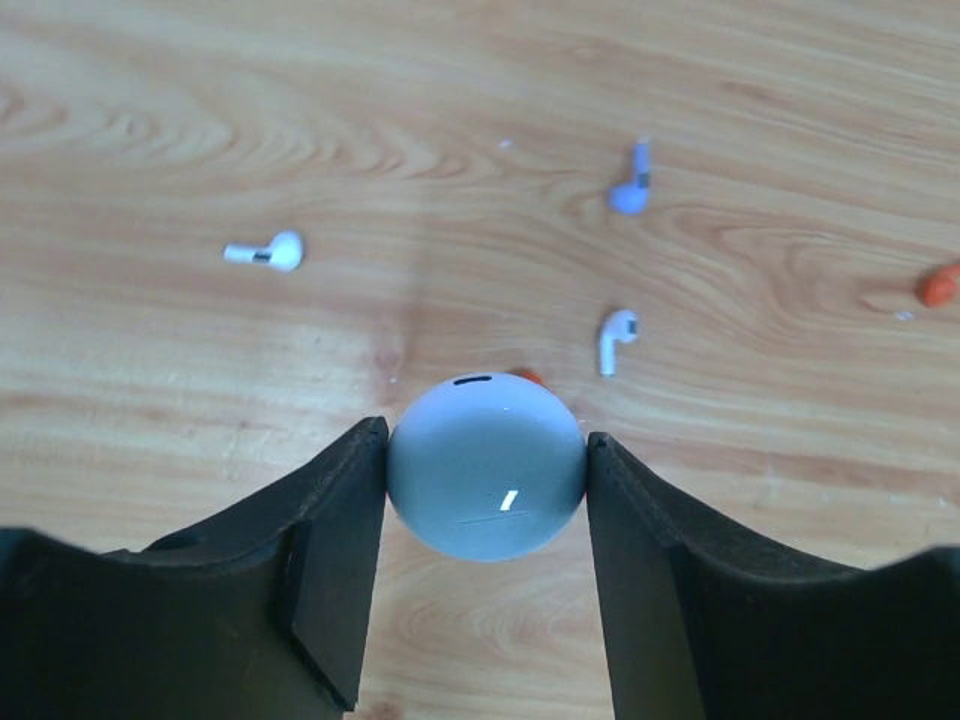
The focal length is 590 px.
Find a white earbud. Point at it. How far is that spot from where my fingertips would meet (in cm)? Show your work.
Where the fingertips would meet: at (486, 438), depth ≈ 14.9 cm
White earbud: at (285, 251), depth ≈ 25.2 cm
Forward = object depth − fingertip depth = 25.2 − 14.9 = 10.3 cm
Right of the fingertips ≈ -8.7 cm
Down from the fingertips ≈ -6.8 cm
Straight-line distance = √(forward² + right² + down²) = √(10.3² + (-8.7)² + (-6.8)²) = 15.1 cm
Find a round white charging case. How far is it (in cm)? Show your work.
Pixel: (488, 450)
Opposite edges: (387, 467), (585, 467)
Apparent size = 585 − 387 = 198 px
Physical size ≈ 4.6 cm
Depth = focal length × physical size ÷ apparent size = 590 × 4.6 ÷ 198 = 13.7 cm
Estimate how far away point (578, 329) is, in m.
0.28
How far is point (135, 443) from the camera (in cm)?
26.1
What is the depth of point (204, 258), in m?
0.26
